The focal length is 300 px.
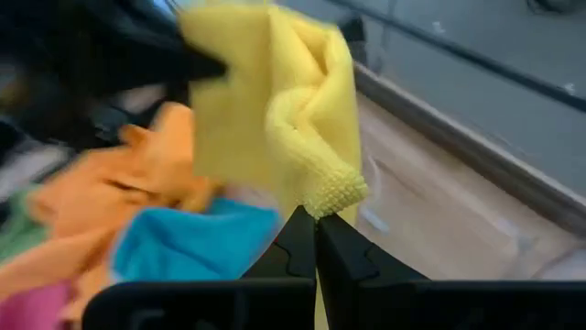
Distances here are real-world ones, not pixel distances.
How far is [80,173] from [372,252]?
45.3cm

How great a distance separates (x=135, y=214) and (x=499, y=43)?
1.766 m

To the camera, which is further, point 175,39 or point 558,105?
point 558,105

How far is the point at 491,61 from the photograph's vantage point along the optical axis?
1409mm

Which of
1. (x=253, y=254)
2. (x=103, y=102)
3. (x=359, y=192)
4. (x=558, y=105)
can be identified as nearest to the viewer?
(x=359, y=192)

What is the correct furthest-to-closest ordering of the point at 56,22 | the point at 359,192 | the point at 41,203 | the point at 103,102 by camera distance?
the point at 41,203, the point at 103,102, the point at 56,22, the point at 359,192

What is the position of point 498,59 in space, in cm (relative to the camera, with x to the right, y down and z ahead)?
(99.1, -51.4, 140.1)

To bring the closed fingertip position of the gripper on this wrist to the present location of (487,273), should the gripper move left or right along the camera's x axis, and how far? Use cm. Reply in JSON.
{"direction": "right", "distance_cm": 16.7}

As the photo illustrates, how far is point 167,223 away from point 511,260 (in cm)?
35.3

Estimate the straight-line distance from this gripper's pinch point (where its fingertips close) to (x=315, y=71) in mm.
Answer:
76

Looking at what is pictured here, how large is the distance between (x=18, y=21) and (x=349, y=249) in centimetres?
17.6

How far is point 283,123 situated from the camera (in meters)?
0.123

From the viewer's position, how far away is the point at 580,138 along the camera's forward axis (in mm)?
1108

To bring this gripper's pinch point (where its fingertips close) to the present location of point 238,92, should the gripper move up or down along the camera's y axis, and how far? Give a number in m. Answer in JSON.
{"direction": "up", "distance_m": 0.066}

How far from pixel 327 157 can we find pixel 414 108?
303 millimetres

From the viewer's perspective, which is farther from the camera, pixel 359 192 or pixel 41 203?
pixel 41 203

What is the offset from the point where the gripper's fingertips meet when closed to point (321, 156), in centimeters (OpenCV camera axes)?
(0.1, -2.2, 0.1)

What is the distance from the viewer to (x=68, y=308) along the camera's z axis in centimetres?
32.6

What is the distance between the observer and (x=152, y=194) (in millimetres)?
383

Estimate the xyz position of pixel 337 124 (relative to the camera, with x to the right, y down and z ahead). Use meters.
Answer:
(0.021, -0.020, 0.137)

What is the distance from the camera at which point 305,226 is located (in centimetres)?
8.6

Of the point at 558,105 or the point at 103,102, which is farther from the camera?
the point at 558,105

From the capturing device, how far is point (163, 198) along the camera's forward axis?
1.232ft

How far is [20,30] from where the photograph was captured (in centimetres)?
13.7

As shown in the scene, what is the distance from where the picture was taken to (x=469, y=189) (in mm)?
310

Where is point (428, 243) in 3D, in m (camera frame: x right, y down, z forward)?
(0.137, 0.076, 0.292)

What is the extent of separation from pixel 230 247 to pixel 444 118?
289mm
